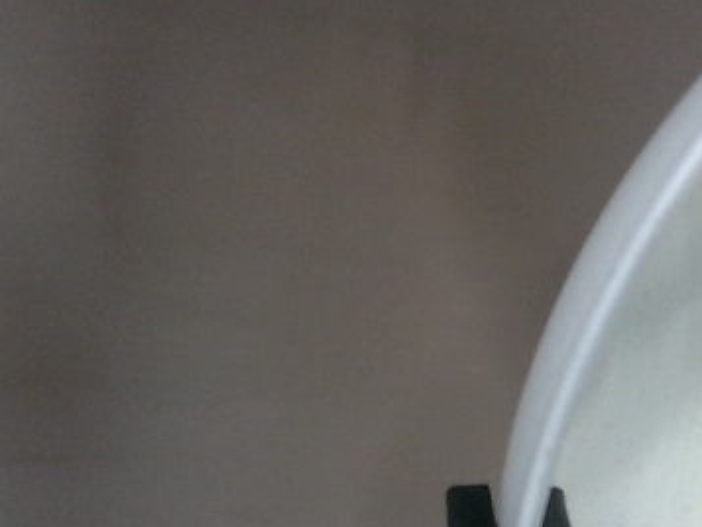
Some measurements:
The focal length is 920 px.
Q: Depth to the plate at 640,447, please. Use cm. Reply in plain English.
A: It's about 17.9 cm away.
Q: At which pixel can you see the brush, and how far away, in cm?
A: I can't tell, because I don't see any brush.
